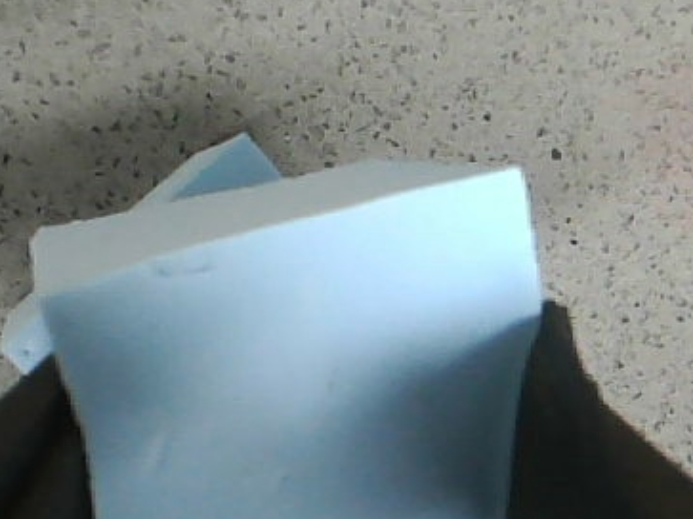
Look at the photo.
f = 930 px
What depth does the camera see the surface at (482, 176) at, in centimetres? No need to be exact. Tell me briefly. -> In this image, the depth of the surface at (482, 176) is roughly 11 cm.
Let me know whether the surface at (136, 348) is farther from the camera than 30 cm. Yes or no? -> no
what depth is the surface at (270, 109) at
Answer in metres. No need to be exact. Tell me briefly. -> Along the camera's viewing axis, the surface at (270, 109) is 0.24 m out.
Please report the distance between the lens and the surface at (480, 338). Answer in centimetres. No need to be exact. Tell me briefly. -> Along the camera's viewing axis, the surface at (480, 338) is 12 cm out.
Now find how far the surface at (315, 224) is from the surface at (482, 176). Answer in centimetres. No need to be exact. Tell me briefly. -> Between the surface at (482, 176) and the surface at (315, 224), the distance is 2 cm.
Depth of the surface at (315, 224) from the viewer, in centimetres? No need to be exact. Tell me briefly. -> From where the picture was taken, the surface at (315, 224) is about 11 cm away.
